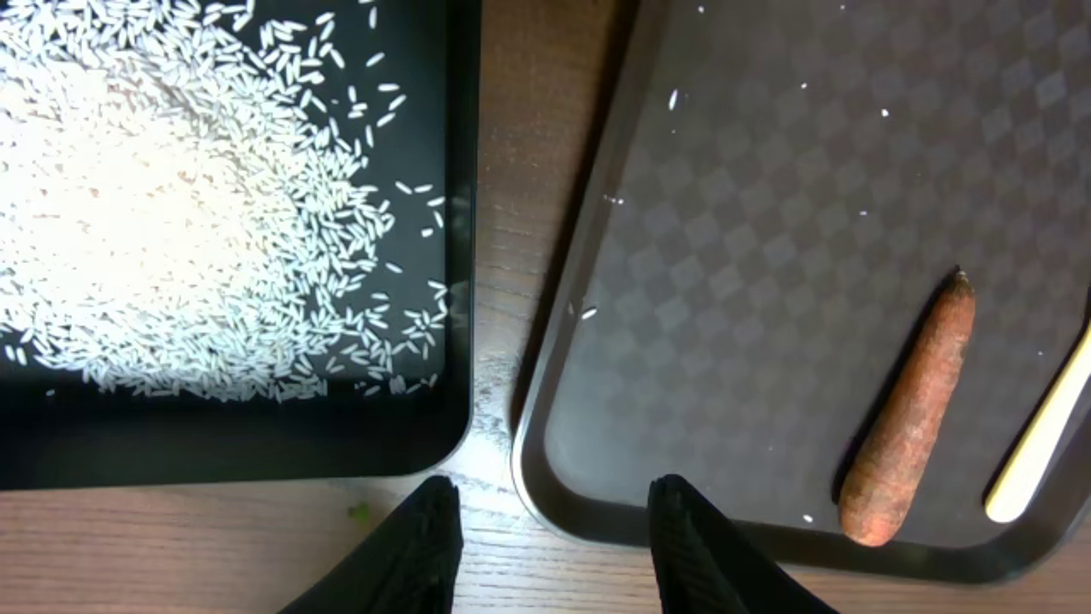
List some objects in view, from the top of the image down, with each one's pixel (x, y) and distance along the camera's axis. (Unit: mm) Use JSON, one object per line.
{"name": "dark baking tray", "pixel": [778, 193], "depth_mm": 219}
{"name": "dark baking tray", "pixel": [57, 430], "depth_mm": 196}
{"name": "cream plastic utensil", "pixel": [1021, 474], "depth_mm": 280}
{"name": "orange carrot", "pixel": [878, 488], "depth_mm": 248}

